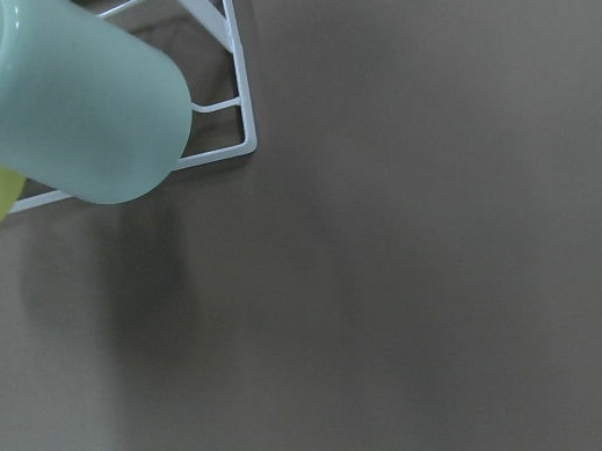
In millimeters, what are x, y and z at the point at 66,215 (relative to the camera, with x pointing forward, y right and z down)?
(341, -144, -7)

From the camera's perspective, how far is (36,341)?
0.340 meters

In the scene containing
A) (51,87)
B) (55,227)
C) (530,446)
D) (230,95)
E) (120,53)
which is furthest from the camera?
(55,227)

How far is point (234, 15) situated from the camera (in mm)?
322

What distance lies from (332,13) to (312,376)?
0.204 metres

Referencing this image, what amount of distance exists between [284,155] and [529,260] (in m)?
0.143

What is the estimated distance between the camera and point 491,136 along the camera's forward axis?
278 mm

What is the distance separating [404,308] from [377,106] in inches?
4.39

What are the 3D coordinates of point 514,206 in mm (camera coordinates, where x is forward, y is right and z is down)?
(273, 110, -10)

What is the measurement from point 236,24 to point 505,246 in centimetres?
19.9

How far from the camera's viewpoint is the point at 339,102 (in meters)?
0.301

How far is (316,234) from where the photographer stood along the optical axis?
0.979ft

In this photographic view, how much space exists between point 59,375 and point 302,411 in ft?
0.496

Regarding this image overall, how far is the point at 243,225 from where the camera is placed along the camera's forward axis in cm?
31.0

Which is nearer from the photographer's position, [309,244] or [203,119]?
[309,244]

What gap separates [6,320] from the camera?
347 mm

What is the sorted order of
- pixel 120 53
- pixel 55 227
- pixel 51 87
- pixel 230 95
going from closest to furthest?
1. pixel 51 87
2. pixel 120 53
3. pixel 230 95
4. pixel 55 227

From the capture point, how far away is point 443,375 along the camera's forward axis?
275mm

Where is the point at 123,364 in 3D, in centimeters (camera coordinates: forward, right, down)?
(32.3, -10.3, 8.1)

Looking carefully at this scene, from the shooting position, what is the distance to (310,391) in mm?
293

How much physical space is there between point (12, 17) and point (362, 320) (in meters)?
0.206

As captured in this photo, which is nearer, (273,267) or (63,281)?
(273,267)

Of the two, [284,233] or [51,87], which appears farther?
[284,233]
